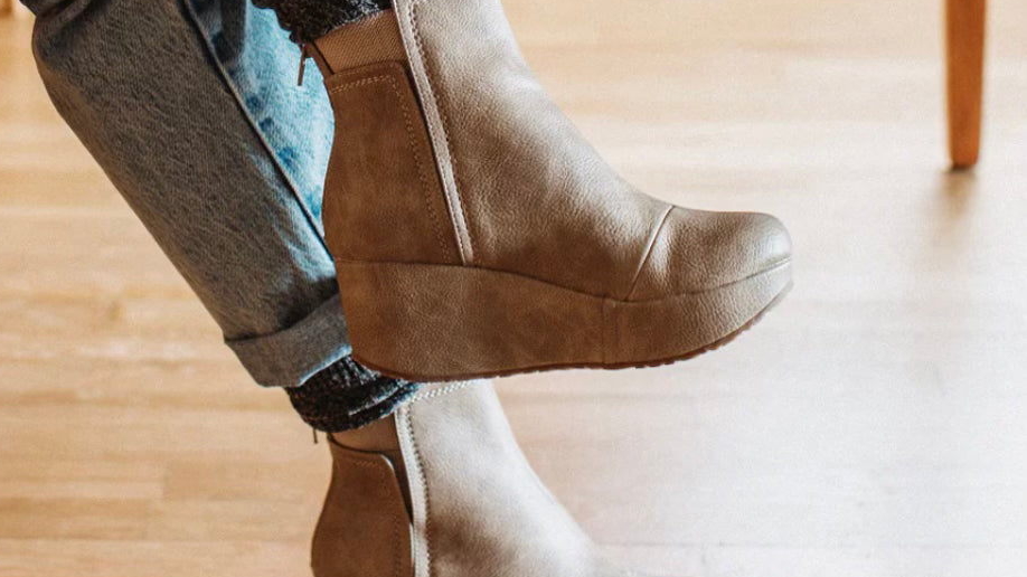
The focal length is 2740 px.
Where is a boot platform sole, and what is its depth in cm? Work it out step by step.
Position in the image: (531, 321)
Edges: (349, 321), (780, 299)
Span in the image = √((780 - 349)² + (321 - 299)²) = 432 px
Real span ≈ 24.0 cm
Depth = focal length · real span / span in the image = 2740 · 24.0 / 432 = 152.2 cm
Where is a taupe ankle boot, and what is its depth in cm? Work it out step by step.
Position in the image: (507, 211)
Edges: (311, 50), (712, 347)
Span in the image = √((712 - 311)² + (347 - 50)²) = 499 px
Real span ≈ 27.7 cm
Depth = focal length · real span / span in the image = 2740 · 27.7 / 499 = 152.1 cm
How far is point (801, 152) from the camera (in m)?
2.742
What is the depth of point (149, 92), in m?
1.571
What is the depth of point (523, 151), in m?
1.516
